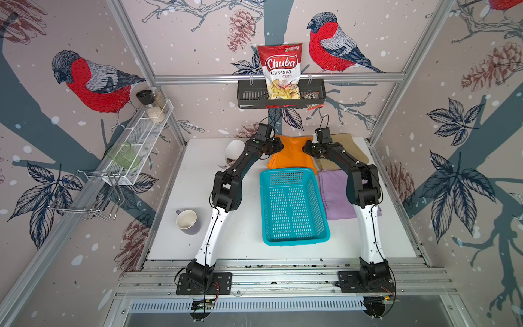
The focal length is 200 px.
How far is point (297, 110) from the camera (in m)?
1.141
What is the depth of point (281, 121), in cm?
120.2
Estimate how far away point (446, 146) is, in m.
0.749
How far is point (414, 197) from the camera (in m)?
0.930
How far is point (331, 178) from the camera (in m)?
1.010
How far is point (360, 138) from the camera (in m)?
1.237
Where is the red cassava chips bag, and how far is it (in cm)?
(282, 78), 85.2 cm
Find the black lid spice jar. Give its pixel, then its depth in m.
(155, 115), 0.844 m
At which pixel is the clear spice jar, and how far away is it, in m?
(160, 100), 0.871 m
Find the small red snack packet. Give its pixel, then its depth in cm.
(319, 105), 91.0 cm
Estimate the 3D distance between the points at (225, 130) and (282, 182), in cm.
49.6
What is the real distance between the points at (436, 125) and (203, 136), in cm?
117.2
